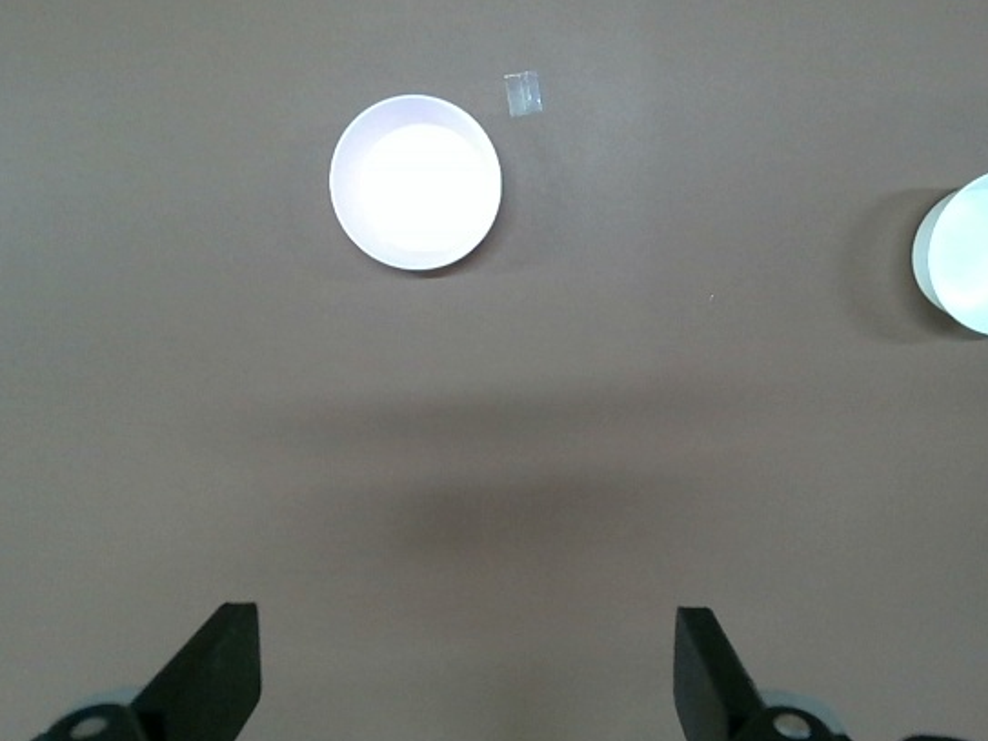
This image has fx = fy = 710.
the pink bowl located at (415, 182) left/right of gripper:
left
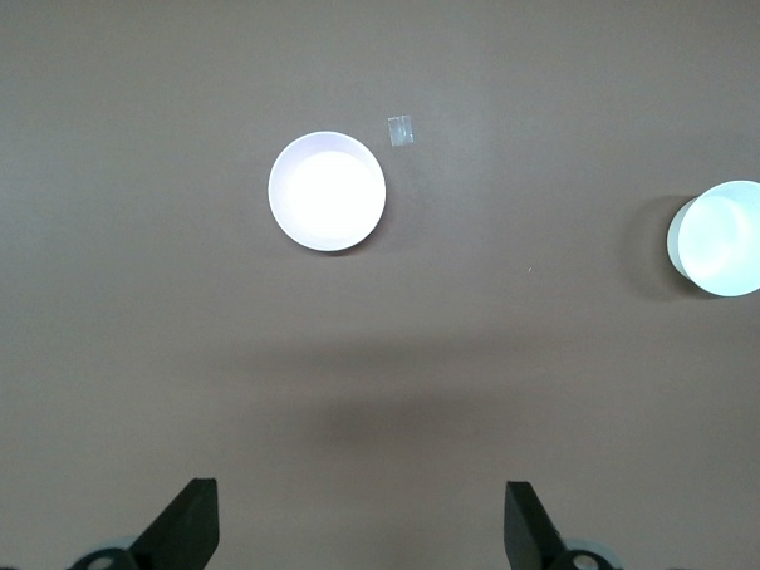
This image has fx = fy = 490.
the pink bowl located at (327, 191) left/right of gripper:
left
